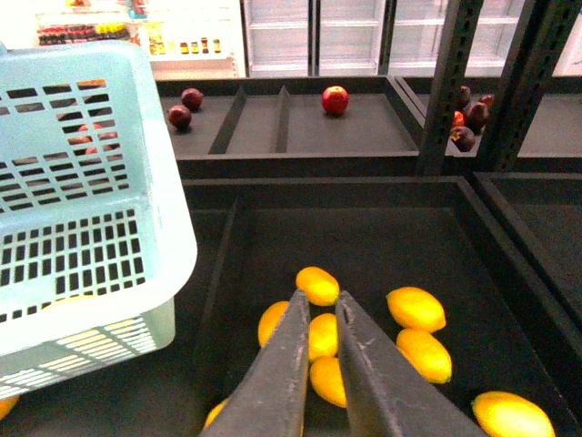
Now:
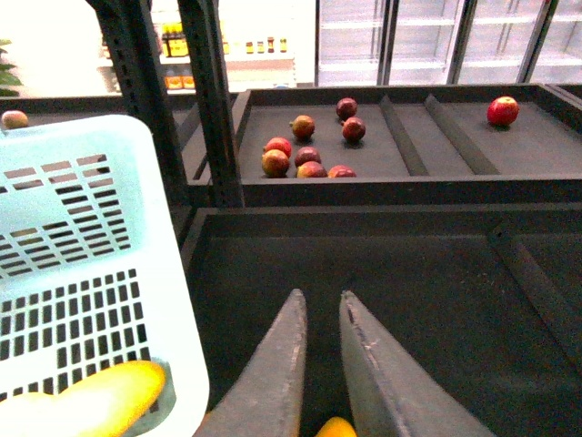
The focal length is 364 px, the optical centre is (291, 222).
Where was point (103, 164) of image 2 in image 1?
[102, 90]
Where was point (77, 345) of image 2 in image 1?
[76, 274]
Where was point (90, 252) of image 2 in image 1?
[89, 190]
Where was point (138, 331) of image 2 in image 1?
[135, 264]
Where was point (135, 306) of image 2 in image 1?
[133, 241]
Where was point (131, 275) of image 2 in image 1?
[129, 214]
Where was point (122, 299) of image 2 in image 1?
[120, 235]
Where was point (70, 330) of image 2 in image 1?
[69, 261]
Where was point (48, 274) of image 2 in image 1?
[48, 211]
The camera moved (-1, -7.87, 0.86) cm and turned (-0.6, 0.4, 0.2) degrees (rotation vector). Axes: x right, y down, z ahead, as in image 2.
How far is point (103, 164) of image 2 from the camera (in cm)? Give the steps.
Same point in image 1: (102, 90)
Lens distortion: small
Without the rotation = (102, 90) rotated by (0.6, -0.4, -0.2) degrees = (98, 86)
Shift in y = 86 − 164 = -78 px
Pixels from centre = 86 − 222 = -136 px
Depth = (focal length × move down − pixels from centre × move ahead) / shift = (364 × (-7.87) − (-136) × 0.86) / (-78) = (-2864.68 − (-116.96)) / (-78) = -2747.72 / (-78) = 35.2 cm
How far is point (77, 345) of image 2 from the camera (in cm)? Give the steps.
Same point in image 1: (76, 274)
Lens distortion: small
Without the rotation = (76, 274) rotated by (0.6, -0.4, -0.2) degrees = (73, 271)
Shift in y = 271 − 345 = -74 px
Pixels from centre = 271 − 222 = 49 px
Depth = (focal length × move down − pixels from centre × move ahead) / shift = (364 × (-7.87) − 49 × 0.86) / (-74) = (-2864.68 − 42.14) / (-74) = -2906.82 / (-74) = 39.3 cm
